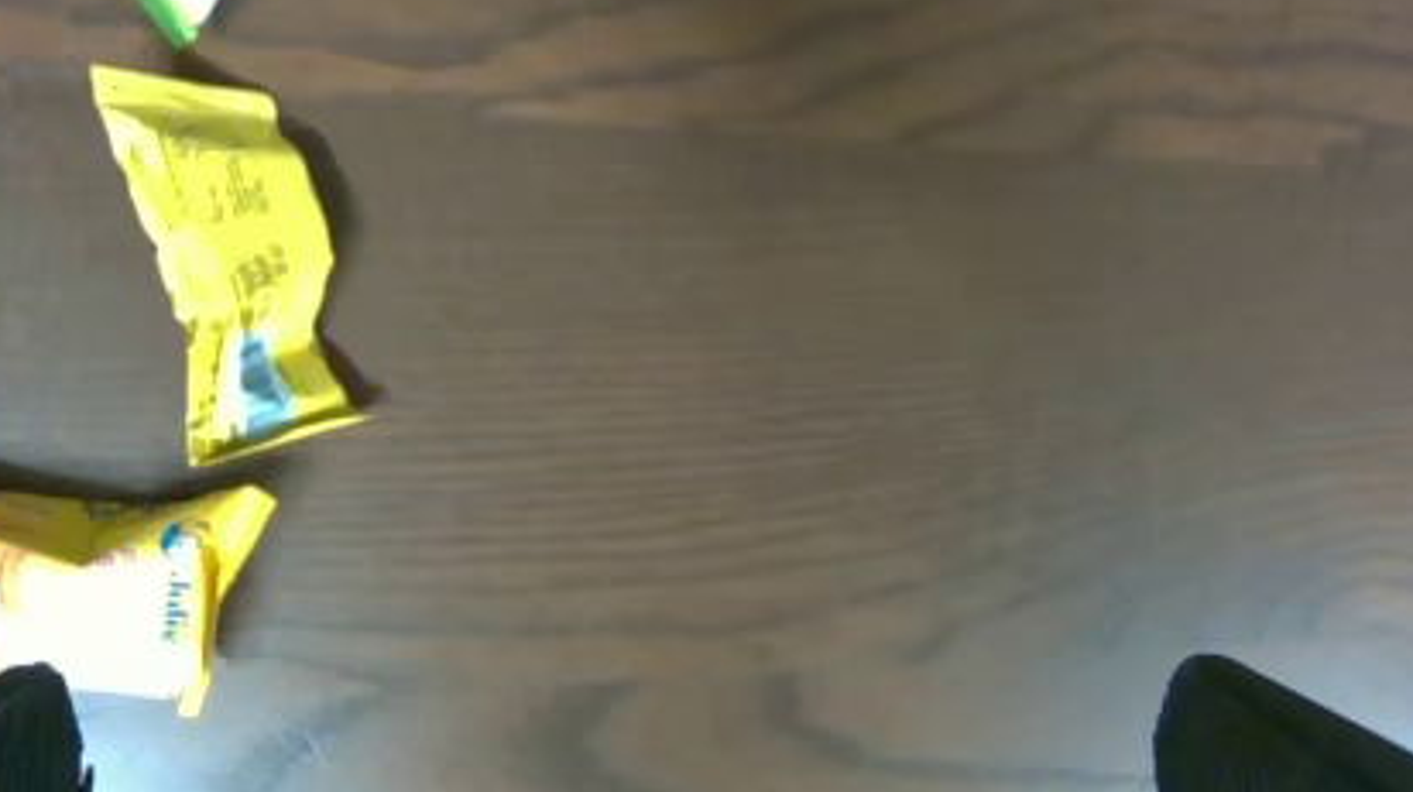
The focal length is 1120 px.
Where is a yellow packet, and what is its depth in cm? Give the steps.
Position in the image: (217, 176)
Opposite edges: (190, 85), (283, 440)
Size in the image = √((283 − 190)² + (440 − 85)²) = 367 px
Real size ≈ 10.5 cm
Depth = focal length × real size ÷ size in the image = 1120 × 10.5 ÷ 367 = 32.0 cm
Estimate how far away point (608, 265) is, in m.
0.361
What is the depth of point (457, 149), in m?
0.351
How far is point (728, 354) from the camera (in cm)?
37.0
